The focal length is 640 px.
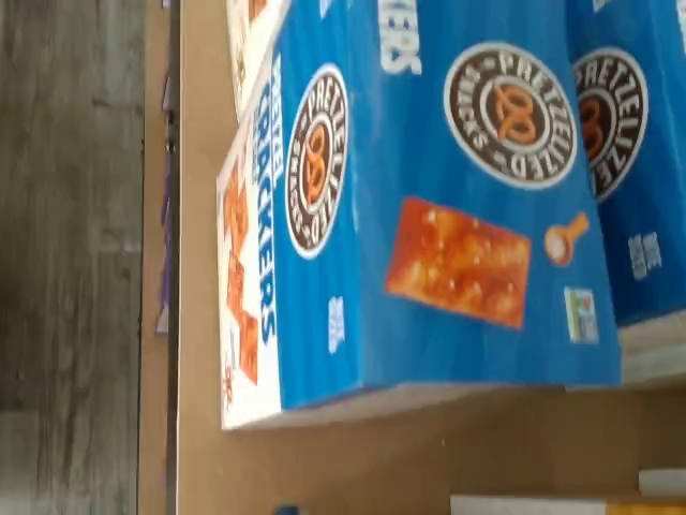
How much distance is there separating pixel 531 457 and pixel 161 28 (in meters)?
1.001

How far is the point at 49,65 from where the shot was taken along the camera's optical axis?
109.9cm

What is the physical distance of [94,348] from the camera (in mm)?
992

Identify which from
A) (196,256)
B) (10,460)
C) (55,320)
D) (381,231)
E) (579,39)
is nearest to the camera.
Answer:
(381,231)

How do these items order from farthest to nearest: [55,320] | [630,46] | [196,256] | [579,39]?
[55,320]
[196,256]
[579,39]
[630,46]

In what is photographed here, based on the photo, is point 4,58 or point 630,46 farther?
point 4,58

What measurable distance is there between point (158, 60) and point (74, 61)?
0.150m

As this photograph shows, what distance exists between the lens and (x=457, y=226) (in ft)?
0.499

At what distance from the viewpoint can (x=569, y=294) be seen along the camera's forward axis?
158 mm

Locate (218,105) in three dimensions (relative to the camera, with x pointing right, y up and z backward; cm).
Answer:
(-7.9, 9.6, -38.2)

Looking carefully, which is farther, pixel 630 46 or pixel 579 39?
pixel 579 39

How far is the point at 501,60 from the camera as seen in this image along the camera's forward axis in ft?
0.562

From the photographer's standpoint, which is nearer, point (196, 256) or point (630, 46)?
point (630, 46)

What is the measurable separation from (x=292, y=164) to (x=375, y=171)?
6.5 cm

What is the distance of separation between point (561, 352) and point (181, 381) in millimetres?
227

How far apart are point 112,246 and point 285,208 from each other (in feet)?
2.972

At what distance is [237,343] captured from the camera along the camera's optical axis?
0.939 ft

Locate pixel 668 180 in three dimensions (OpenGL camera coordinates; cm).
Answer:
(9.6, 2.7, -19.8)

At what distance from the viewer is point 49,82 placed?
109.0 centimetres

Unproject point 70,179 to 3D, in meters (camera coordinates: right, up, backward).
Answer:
(-0.457, 0.145, -1.054)

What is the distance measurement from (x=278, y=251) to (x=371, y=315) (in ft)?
0.276

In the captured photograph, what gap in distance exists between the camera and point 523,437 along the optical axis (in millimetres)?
376

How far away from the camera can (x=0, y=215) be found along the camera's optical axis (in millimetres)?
1003
